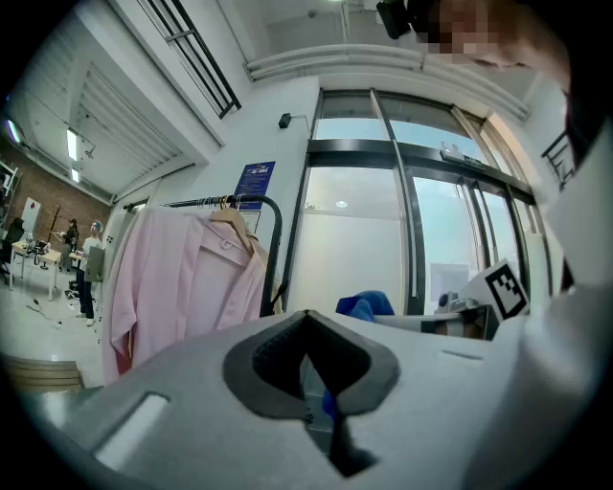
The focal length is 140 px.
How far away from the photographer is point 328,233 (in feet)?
3.94

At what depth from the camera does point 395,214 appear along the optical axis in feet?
3.75

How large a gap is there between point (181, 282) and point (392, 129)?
213.7 centimetres

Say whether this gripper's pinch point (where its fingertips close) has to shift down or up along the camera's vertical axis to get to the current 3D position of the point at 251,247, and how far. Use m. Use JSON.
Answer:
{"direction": "up", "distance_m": 0.038}

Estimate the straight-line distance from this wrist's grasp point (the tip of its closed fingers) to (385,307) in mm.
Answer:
83

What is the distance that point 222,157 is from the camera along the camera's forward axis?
1.27m

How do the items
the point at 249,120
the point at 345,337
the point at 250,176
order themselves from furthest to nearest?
1. the point at 249,120
2. the point at 250,176
3. the point at 345,337

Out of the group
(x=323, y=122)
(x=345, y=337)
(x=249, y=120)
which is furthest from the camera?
(x=323, y=122)

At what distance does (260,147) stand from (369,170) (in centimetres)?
109.2

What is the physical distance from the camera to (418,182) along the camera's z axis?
1150mm

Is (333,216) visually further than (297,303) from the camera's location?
Yes

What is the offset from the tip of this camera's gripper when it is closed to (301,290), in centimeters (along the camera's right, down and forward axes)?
(-5.2, 32.3, 99.6)

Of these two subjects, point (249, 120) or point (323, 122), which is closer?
point (249, 120)

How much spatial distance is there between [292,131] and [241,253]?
1.30 metres

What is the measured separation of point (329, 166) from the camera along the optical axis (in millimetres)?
1410

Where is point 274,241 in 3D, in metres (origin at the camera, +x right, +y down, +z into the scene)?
(-0.088, -0.004, 0.386)

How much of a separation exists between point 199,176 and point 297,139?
1.10 meters

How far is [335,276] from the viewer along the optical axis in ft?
3.57

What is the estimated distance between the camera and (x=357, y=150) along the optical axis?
1.24 metres

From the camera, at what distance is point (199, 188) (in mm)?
1208

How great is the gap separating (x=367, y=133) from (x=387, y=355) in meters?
2.28

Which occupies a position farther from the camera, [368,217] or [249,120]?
[249,120]

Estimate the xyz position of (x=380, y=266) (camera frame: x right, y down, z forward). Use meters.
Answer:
(0.574, 0.184, 1.044)

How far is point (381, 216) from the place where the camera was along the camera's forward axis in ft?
3.81

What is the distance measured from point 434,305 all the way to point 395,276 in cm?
42.2

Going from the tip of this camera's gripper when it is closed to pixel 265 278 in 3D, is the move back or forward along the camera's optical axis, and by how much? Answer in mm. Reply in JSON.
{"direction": "forward", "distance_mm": 249}

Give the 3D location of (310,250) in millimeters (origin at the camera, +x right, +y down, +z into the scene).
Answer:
(33, 60, 1183)
